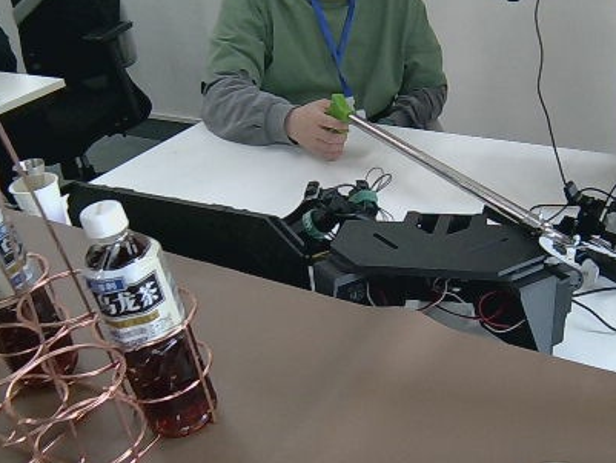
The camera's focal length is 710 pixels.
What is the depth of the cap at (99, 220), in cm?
49.5
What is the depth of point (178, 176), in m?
1.350
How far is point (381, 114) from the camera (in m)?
1.701
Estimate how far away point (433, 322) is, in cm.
72.8
